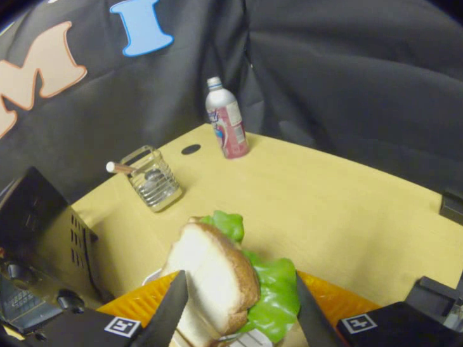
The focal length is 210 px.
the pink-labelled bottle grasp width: 6 cm
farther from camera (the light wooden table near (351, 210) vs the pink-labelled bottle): the pink-labelled bottle
